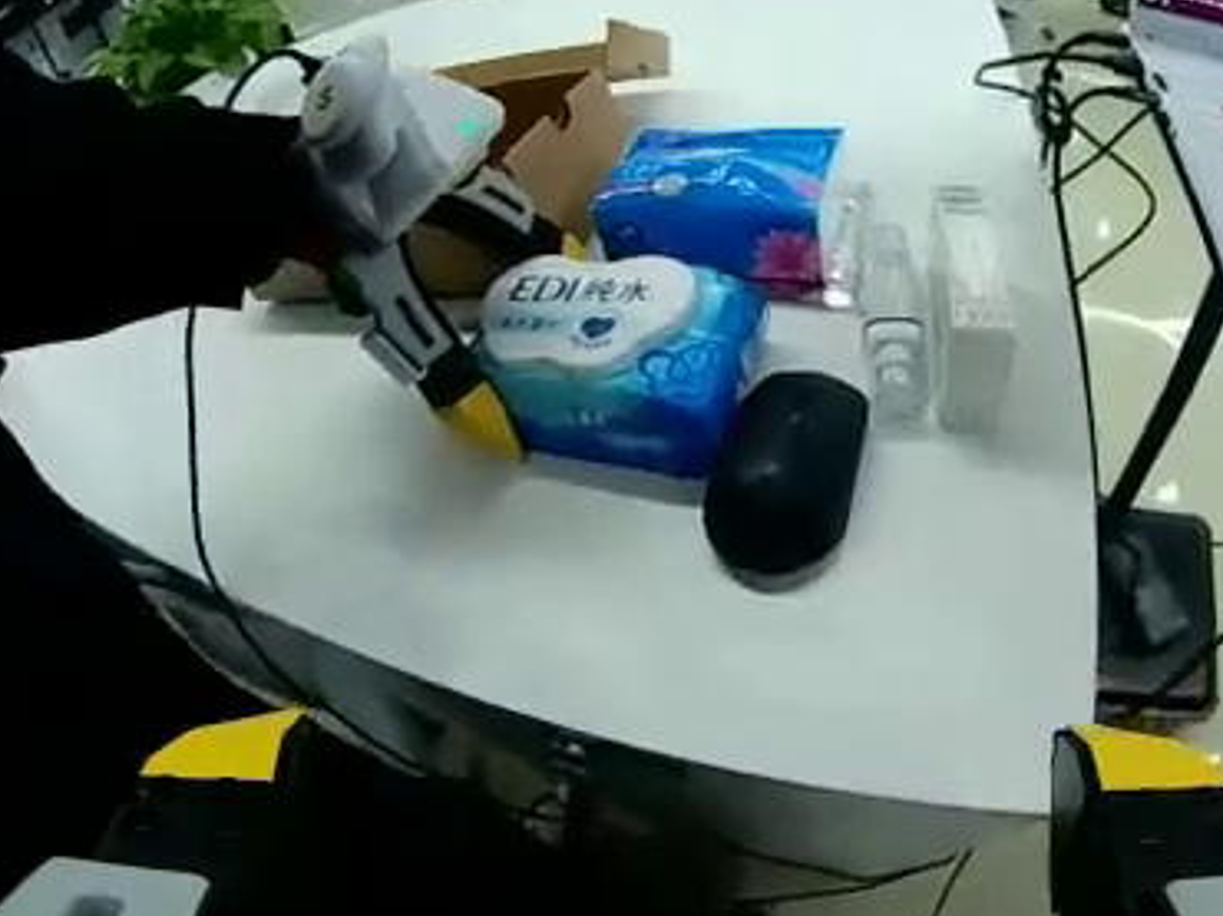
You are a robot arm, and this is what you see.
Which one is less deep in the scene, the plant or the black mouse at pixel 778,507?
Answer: the black mouse
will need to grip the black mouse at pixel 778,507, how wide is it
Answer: 55 millimeters
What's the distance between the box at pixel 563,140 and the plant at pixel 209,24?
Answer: 844 millimeters
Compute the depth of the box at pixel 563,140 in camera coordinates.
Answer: 417 millimeters
